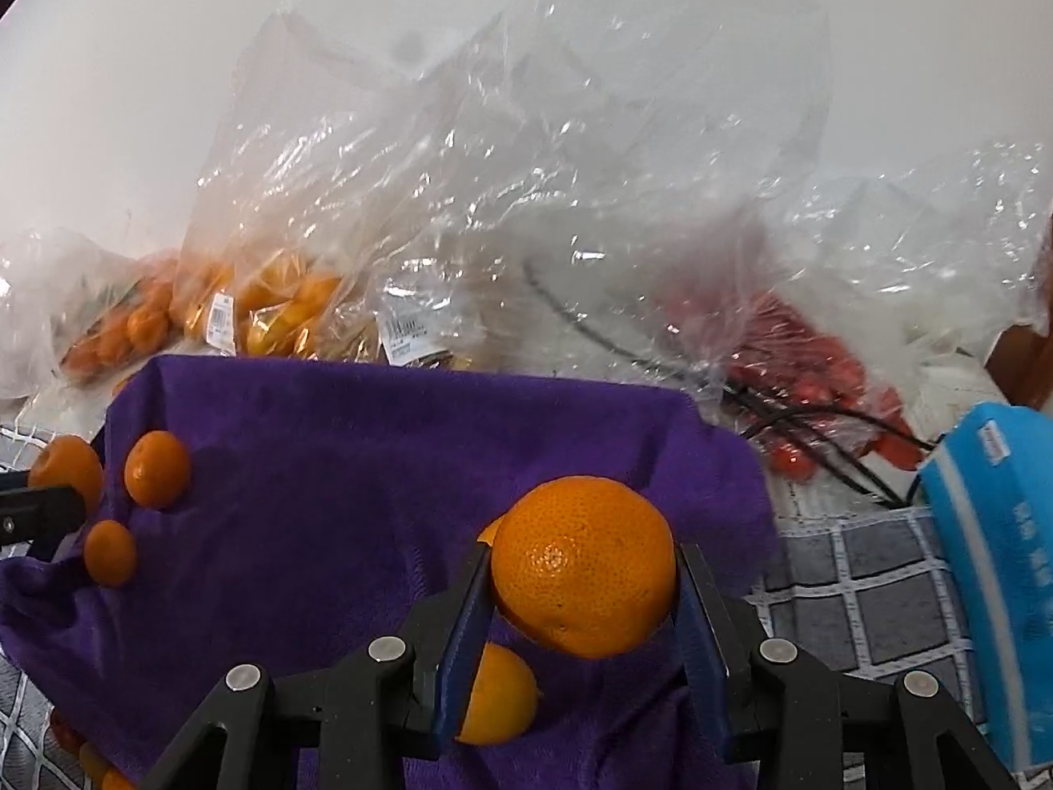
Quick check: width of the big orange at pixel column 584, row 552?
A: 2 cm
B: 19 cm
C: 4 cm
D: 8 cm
C

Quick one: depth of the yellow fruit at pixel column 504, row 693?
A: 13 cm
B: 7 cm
A

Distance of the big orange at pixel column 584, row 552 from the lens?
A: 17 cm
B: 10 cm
B

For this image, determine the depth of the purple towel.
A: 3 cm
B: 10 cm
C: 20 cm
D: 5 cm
C

